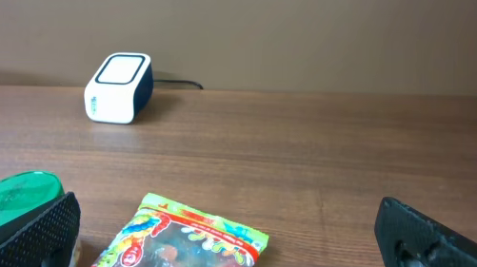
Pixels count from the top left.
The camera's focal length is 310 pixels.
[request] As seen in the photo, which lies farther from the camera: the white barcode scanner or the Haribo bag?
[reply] white barcode scanner
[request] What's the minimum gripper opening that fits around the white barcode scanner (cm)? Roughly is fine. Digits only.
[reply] 11
